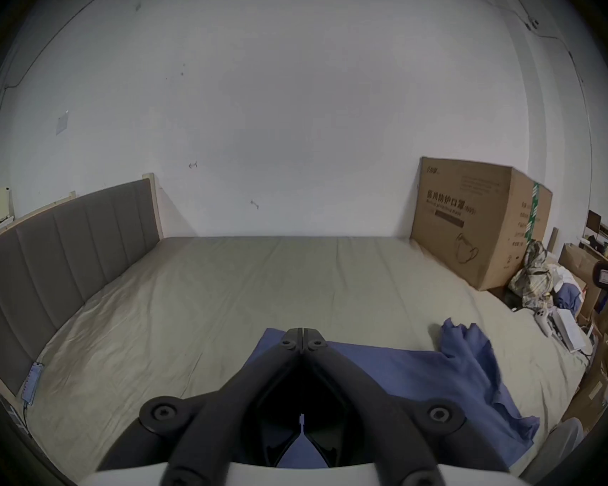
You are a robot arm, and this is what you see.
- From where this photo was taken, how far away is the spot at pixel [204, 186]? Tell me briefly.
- Close to 94.9 cm.
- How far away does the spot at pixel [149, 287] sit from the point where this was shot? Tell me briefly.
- Approximately 55.3 cm.
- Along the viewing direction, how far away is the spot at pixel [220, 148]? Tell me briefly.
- 88.5 cm.
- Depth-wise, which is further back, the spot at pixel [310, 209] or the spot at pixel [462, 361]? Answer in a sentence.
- I'd go with the spot at pixel [310, 209].
